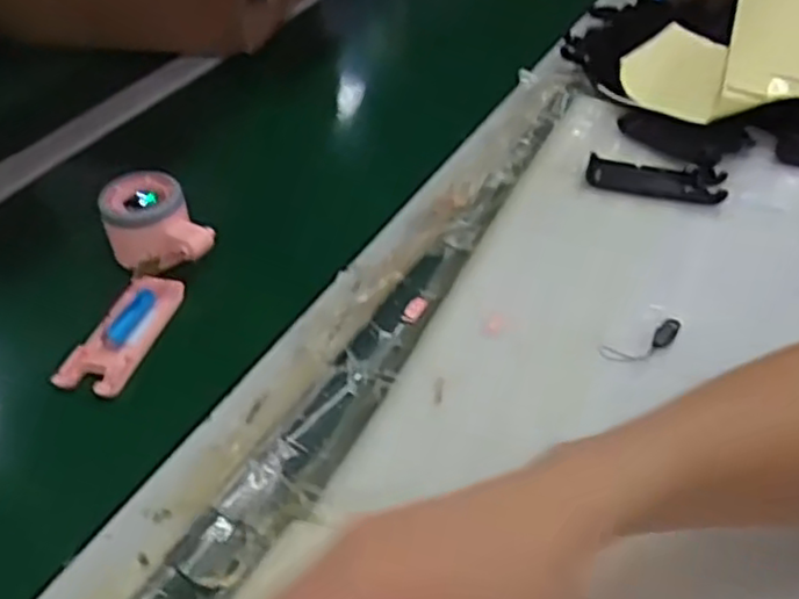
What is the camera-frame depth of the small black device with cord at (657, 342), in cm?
49.8
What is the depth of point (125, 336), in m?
0.511
